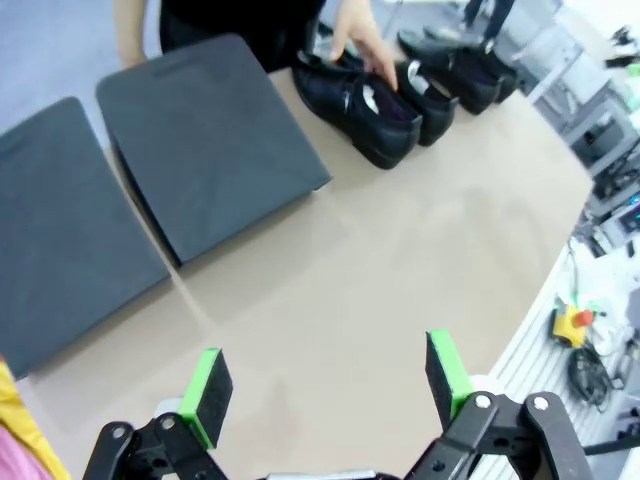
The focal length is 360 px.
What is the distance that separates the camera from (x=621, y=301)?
664 millimetres

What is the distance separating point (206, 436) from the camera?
0.369 ft

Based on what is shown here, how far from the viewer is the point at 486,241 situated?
1.862ft

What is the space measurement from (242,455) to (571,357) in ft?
2.487

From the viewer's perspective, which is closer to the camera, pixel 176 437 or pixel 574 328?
pixel 176 437

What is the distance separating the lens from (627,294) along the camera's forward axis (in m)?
0.640

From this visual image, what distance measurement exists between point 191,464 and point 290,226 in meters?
0.404

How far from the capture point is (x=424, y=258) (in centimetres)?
51.8

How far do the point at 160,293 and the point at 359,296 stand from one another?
0.249 metres

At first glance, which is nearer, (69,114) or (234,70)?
(69,114)

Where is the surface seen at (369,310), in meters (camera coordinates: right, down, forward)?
(0.060, 0.084, 0.462)

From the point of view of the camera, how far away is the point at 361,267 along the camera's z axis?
0.484m

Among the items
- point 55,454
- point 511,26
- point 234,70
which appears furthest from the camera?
point 511,26

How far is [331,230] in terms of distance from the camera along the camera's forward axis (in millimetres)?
494

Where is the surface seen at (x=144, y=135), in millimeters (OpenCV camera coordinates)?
(-201, -124, 362)

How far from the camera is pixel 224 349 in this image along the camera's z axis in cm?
39.4

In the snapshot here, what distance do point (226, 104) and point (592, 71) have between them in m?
3.840

